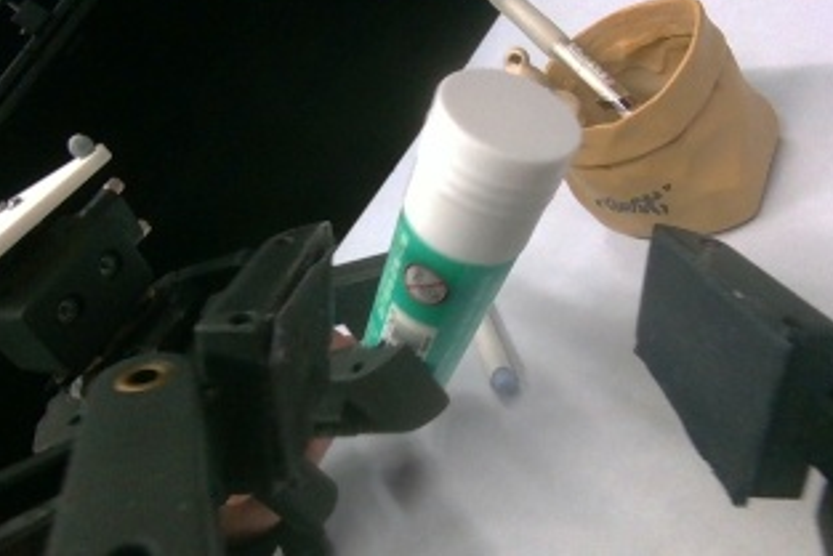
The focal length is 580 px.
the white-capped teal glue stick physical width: 0.02 m
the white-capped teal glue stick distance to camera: 0.09 m
